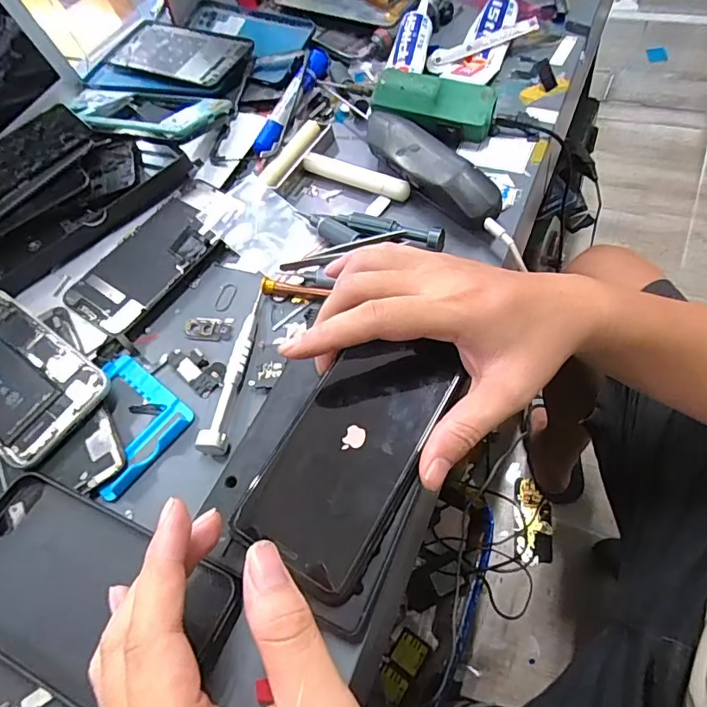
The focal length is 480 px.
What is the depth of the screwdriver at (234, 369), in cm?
32.2
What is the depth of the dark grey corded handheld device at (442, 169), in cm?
37.0
